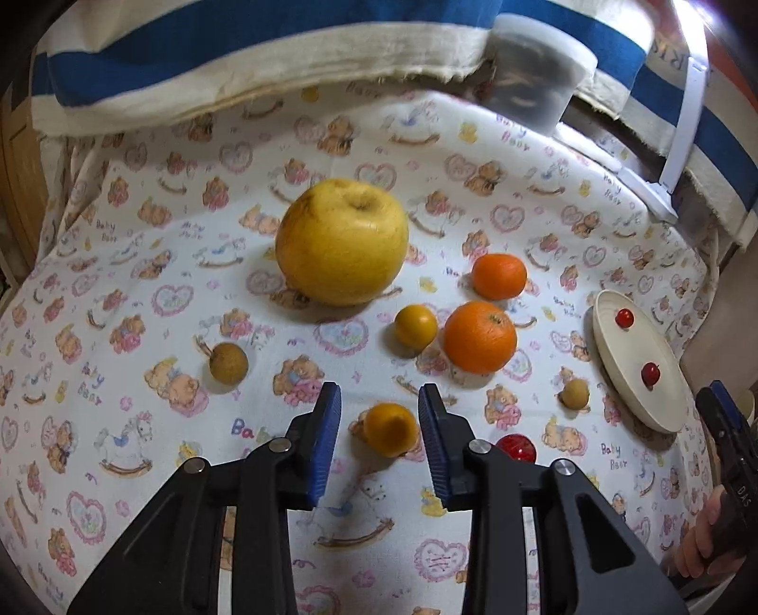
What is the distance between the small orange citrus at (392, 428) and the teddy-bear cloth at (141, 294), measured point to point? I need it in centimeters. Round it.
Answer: 21
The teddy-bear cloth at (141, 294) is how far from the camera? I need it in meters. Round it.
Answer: 0.17
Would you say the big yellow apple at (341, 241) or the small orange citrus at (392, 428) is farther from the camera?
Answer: big yellow apple
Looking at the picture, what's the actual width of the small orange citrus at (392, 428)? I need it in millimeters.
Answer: 27
